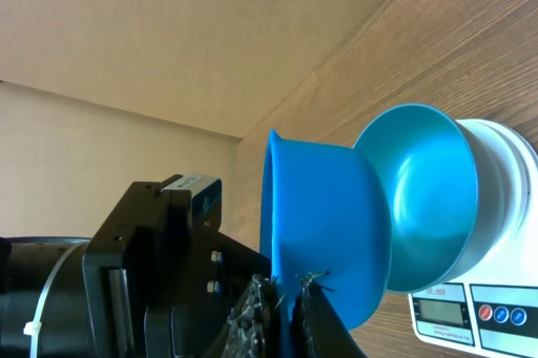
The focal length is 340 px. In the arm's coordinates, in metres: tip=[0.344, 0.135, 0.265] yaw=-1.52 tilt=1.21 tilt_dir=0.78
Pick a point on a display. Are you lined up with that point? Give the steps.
Display: pixel (438, 311)
Where the gripper would land if it went straight down: right of the picture
Gap right in the picture ≈ -0.160 m
Gap up in the picture ≈ -0.016 m
Picture right, in the arm's axes = (cos(yaw), sin(yaw)) = (cos(-1.52), sin(-1.52)) = (0.051, -0.999)
Picture up, in the arm's axes = (-sin(yaw), cos(yaw)) = (0.999, 0.051)
Move = gap right × picture right + gap up × picture up = -0.160 × (0.051, -0.999) + (-0.016) × (0.999, 0.051) = (-0.024, 0.159) m
Target = tip + move = (0.344, 0.135) + (-0.024, 0.159) = (0.320, 0.294) m
Distance to move = √((-0.024)² + 0.159²) = 0.161 m
Lined up (within 0.02 m)? 0.161 ≥ 0.02, so no
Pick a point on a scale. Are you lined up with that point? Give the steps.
Scale: pixel (497, 314)
Where the gripper would land if it went straight down: right of the picture
Gap right in the picture ≈ -0.099 m
Gap up in the picture ≈ -0.016 m
Picture right, in the arm's axes = (cos(yaw), sin(yaw)) = (cos(-1.52), sin(-1.52)) = (0.051, -0.999)
Picture up, in the arm's axes = (-sin(yaw), cos(yaw)) = (0.999, 0.051)
Move = gap right × picture right + gap up × picture up = -0.099 × (0.051, -0.999) + (-0.016) × (0.999, 0.051) = (-0.021, 0.098) m
Target = tip + move = (0.344, 0.135) + (-0.021, 0.098) = (0.323, 0.233) m
Distance to move = √((-0.021)² + 0.098²) = 0.100 m
Lined up (within 0.02 m)? 0.100 ≥ 0.02, so no
